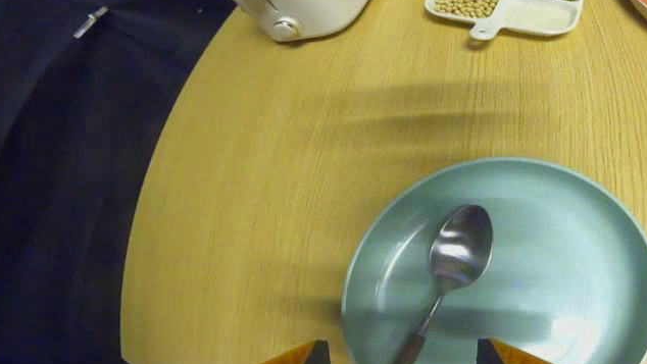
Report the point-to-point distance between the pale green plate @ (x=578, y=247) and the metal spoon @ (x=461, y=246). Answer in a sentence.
In the real scene, the pale green plate @ (x=578, y=247) and the metal spoon @ (x=461, y=246) are separated by 3.0 inches, point to point.
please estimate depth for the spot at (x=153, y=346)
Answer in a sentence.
Relative to the camera, the spot at (x=153, y=346) sits at a depth of 13.5 inches.
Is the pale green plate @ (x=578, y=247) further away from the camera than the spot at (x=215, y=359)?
no
